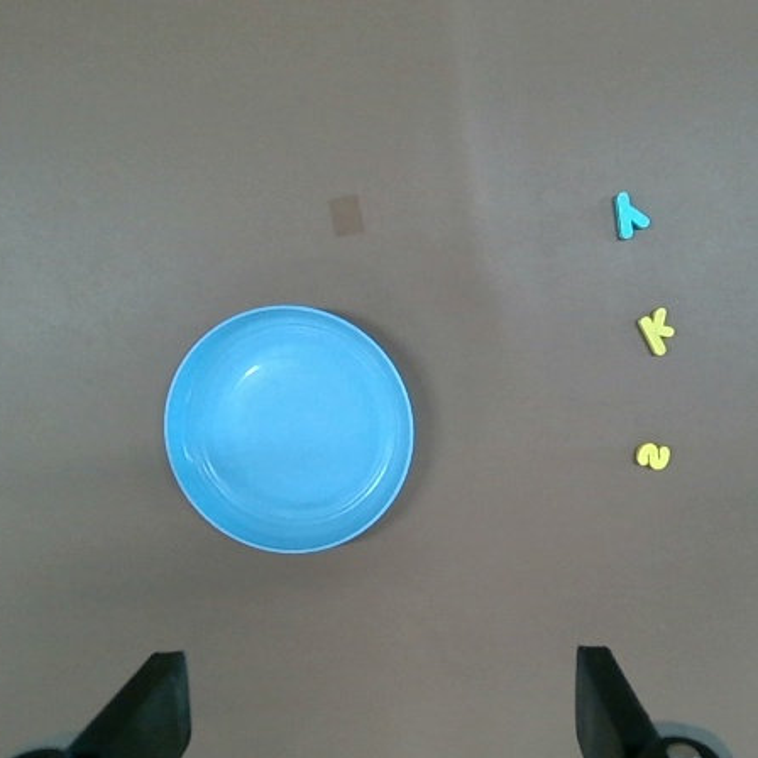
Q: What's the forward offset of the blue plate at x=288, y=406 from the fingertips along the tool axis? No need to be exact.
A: around 37 cm
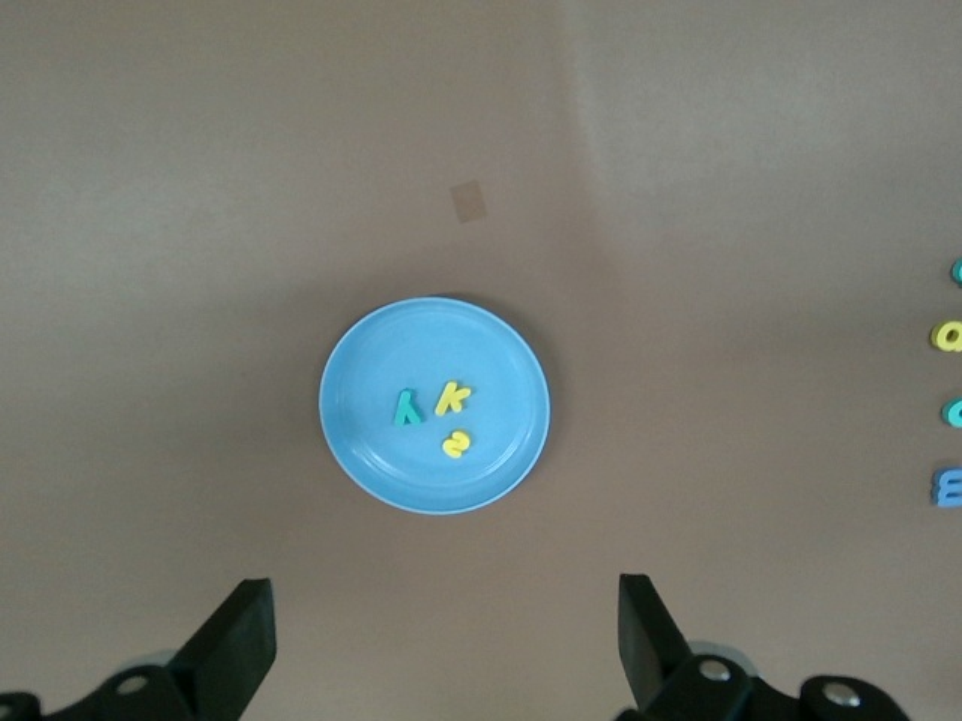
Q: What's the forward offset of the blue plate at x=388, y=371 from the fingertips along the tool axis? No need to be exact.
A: around 35 cm
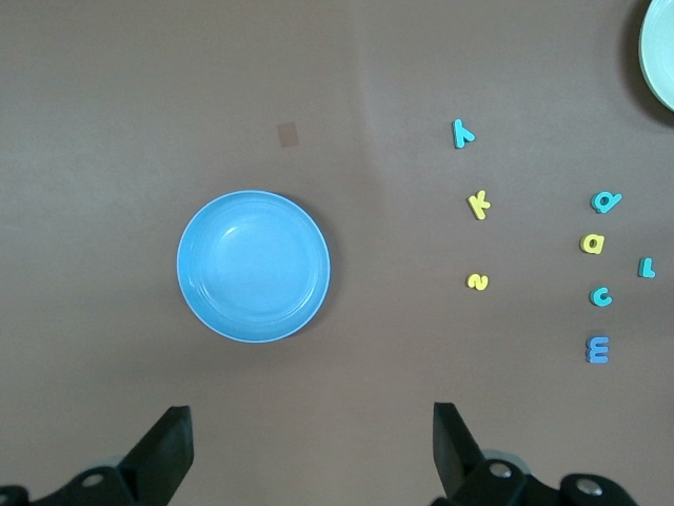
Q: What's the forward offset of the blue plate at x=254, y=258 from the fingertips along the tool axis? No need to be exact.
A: around 38 cm
